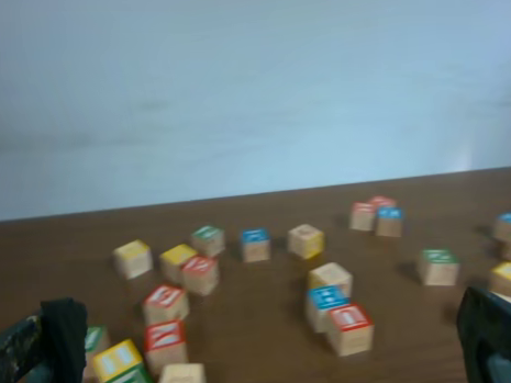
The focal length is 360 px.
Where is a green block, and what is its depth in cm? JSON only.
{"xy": [437, 255], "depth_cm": 41.0}
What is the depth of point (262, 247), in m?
0.457
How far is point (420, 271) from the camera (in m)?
0.427
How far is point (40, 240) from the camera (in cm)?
52.5
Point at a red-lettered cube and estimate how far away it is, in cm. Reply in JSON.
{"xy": [166, 346], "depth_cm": 30.2}
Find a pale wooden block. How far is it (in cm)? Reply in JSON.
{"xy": [132, 254], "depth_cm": 43.4}
